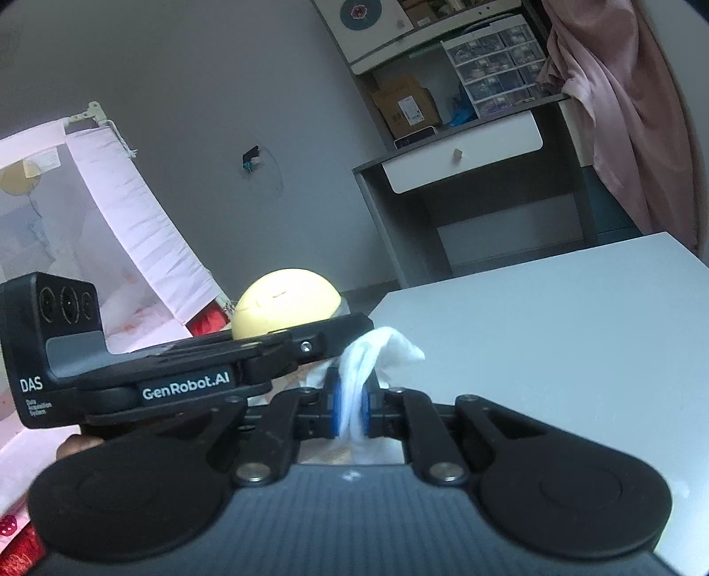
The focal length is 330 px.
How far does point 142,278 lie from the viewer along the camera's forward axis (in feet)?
1.875

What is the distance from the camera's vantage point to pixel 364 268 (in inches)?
79.89

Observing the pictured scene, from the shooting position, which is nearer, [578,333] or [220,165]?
[578,333]

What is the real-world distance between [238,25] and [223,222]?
4.861 feet

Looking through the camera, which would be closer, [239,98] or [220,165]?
[239,98]

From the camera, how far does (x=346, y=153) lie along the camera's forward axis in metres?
1.723

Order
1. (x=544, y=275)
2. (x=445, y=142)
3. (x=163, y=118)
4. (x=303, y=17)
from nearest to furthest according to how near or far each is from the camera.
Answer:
1. (x=544, y=275)
2. (x=445, y=142)
3. (x=303, y=17)
4. (x=163, y=118)

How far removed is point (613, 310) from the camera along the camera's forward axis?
22.0cm

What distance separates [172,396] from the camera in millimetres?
107

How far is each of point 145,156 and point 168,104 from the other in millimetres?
595

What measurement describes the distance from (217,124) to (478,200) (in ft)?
5.873

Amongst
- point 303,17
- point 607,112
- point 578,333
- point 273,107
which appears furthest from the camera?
point 273,107

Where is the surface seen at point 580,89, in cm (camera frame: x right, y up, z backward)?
(66.4, 61.7, -65.4)

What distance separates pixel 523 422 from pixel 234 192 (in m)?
2.394

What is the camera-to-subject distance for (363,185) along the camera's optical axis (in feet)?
4.147

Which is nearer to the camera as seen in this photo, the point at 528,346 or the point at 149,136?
the point at 528,346

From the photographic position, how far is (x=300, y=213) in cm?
202.4

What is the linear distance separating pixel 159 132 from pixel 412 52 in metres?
2.156

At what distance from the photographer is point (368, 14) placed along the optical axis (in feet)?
3.645

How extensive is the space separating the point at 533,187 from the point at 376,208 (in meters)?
0.772

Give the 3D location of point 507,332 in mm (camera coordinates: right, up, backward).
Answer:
(137, -31, -274)

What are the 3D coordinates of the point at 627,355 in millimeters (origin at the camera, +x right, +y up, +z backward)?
(190, -40, -169)

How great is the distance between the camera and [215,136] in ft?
6.522
